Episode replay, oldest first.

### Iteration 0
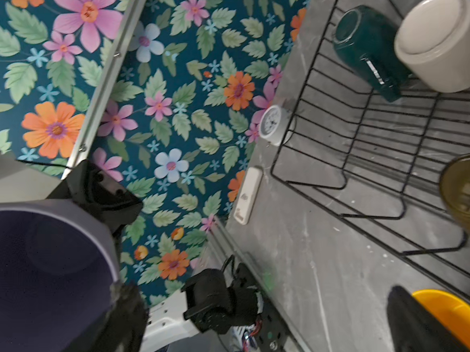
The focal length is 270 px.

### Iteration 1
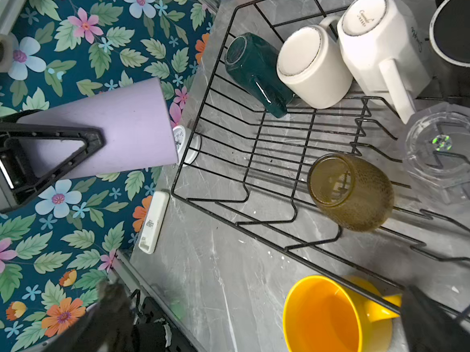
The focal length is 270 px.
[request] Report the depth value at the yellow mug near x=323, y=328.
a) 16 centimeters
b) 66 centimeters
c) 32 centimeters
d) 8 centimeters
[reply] c)
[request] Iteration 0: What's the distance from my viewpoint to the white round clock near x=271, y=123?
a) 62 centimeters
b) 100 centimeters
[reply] a)
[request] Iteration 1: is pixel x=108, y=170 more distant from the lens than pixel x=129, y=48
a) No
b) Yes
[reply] a)
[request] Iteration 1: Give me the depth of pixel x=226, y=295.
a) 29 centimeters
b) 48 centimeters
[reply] b)
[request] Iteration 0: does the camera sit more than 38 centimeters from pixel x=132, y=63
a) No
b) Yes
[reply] b)
